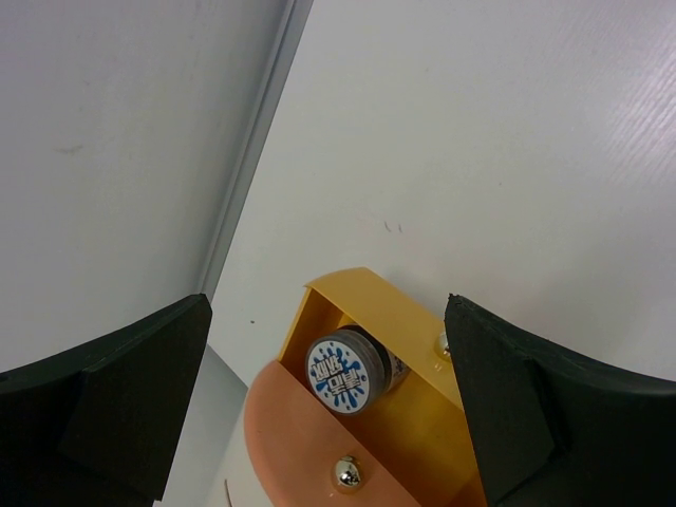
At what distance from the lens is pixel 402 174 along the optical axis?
449mm

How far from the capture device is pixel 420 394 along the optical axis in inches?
14.03

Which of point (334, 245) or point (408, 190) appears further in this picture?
point (334, 245)

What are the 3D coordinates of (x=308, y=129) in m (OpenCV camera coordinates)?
(-0.041, -0.155, 0.515)

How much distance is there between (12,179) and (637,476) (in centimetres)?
55.0

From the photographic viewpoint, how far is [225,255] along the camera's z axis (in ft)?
2.140

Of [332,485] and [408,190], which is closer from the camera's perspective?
[332,485]

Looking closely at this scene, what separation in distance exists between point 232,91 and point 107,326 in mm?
407

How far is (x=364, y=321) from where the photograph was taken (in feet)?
0.977

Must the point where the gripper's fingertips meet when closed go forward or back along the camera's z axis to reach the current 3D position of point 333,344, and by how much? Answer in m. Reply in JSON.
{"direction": "forward", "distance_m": 0.167}

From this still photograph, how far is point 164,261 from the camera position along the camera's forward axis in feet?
2.128

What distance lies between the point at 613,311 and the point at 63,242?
60.5cm

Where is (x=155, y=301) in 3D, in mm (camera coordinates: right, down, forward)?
(-309, 79, 684)

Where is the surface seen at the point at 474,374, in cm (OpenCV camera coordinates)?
(3.8, 3.4, 11.8)

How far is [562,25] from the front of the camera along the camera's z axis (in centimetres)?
34.7

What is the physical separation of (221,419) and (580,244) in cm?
59.6

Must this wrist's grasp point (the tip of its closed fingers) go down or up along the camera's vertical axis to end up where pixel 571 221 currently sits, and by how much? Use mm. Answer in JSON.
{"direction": "up", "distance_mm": 47}

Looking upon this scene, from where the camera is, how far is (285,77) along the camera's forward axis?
533 mm

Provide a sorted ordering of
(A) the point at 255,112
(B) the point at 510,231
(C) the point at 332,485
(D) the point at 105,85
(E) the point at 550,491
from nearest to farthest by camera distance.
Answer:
1. (E) the point at 550,491
2. (C) the point at 332,485
3. (B) the point at 510,231
4. (D) the point at 105,85
5. (A) the point at 255,112

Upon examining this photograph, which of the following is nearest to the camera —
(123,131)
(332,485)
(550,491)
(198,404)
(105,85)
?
(550,491)

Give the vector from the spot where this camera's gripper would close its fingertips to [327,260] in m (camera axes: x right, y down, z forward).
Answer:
(-0.011, -0.010, 0.375)

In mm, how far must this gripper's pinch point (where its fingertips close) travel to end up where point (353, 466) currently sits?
173

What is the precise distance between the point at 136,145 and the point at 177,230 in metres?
0.159

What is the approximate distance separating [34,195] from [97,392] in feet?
1.585

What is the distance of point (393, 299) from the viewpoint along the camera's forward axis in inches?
13.47

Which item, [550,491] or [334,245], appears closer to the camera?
[550,491]

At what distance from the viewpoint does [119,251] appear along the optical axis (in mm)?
579
